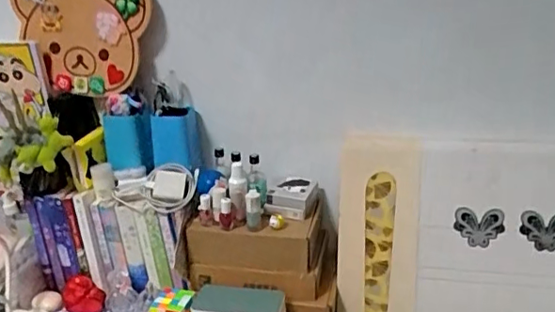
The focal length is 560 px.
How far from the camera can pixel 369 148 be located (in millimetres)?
959

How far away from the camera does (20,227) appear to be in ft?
3.628

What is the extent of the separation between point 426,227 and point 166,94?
20.80 inches

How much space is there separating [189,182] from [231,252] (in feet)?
0.484

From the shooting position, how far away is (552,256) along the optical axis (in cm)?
91.7

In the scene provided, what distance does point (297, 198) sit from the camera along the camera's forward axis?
3.297 feet

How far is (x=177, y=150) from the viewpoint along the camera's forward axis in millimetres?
1009

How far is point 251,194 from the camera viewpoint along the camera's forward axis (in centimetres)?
96.1

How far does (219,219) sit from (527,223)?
521 millimetres

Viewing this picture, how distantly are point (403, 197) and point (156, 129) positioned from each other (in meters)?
0.464

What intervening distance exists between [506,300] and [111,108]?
77.3cm

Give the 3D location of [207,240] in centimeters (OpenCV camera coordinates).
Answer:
(-12.4, 14.8, 98.2)

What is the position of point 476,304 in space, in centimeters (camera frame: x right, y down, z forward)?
(34.9, 26.0, 97.8)

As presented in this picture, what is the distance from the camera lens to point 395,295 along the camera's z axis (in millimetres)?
1052

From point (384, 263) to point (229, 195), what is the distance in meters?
0.301

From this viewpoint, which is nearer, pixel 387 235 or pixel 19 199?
pixel 387 235

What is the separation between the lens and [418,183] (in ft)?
3.222

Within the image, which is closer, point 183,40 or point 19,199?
point 183,40

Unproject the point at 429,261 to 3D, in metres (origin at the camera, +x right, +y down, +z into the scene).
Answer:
(0.270, 0.188, 0.989)

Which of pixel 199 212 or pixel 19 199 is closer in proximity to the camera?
pixel 199 212

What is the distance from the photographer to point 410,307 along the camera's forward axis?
41.16 inches
